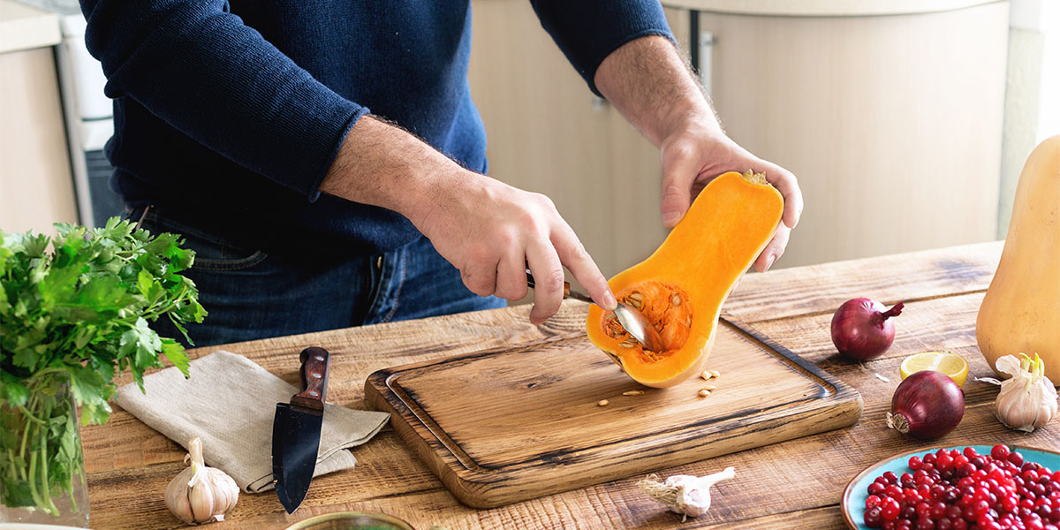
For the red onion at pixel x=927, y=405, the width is 0.06 m.
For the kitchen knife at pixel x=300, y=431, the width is 0.04 m.
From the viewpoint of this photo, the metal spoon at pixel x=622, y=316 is 1.45 m away.
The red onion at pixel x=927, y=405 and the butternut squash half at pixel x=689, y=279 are 0.28 m apart.
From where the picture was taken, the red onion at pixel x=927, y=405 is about 1.31 m away.
